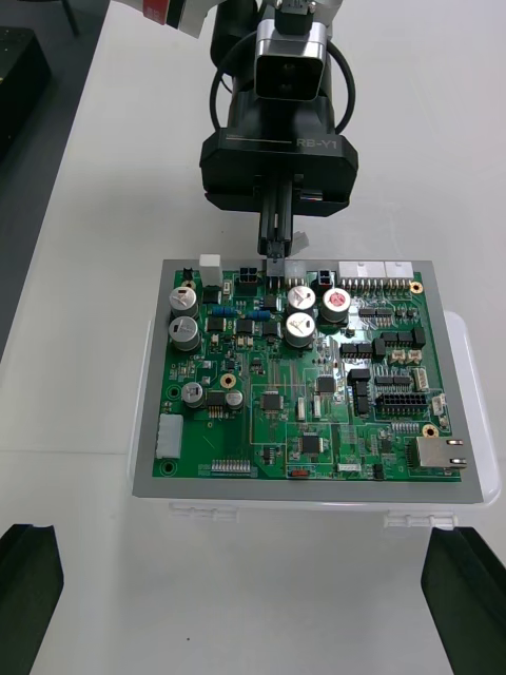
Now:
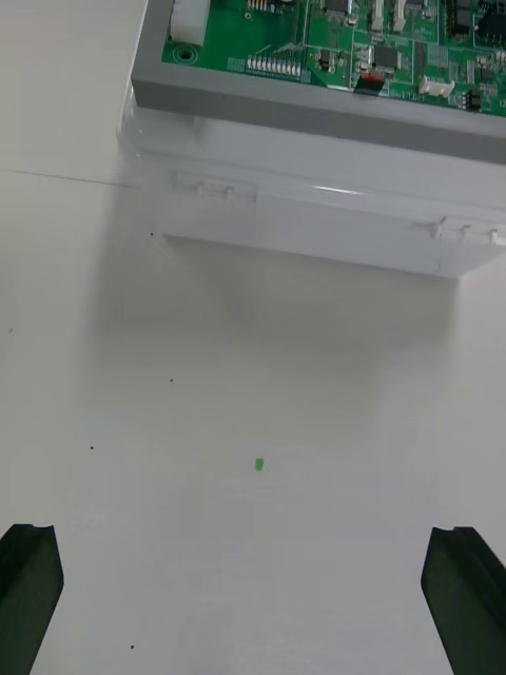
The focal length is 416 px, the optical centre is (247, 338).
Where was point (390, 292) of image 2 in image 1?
[371, 521]
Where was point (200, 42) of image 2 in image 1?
[178, 456]
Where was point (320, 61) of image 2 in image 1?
[264, 456]
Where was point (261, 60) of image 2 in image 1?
[222, 463]
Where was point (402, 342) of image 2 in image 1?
[388, 570]
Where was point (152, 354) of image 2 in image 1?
[171, 613]
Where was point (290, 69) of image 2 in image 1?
[242, 467]
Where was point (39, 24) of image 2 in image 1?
[65, 321]
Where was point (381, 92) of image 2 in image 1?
[309, 476]
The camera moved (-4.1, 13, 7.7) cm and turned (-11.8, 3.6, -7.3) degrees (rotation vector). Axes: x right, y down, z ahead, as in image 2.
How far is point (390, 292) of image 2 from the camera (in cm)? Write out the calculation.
Same point in image 1: (371, 521)
Lens distortion: small
Without the rotation = (371, 521) rotated by (11.8, -3.6, 7.3) degrees = (319, 436)
Shift in y = 436 − 292 = 144 px
Pixels from centre = 436 − 338 = 98 px
Depth = (focal length × move down − pixels from centre × move ahead) / shift = (416 × 13 − 98 × 7.7) / 144 = (5408 − 754.6) / 144 = 4653.4 / 144 = 32.3 cm
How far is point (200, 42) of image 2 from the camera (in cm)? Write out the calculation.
Same point in image 1: (178, 456)
Lens distortion: small
Without the rotation = (178, 456) rotated by (11.8, -3.6, 7.3) degrees = (145, 357)
Shift in y = 357 − 42 = 315 px
Pixels from centre = 357 − 338 = 19 px
Depth = (focal length × move down − pixels from centre × move ahead) / shift = (416 × 13 − 19 × 7.7) / 315 = (5408 − 146.3) / 315 = 5261.7 / 315 = 16.7 cm
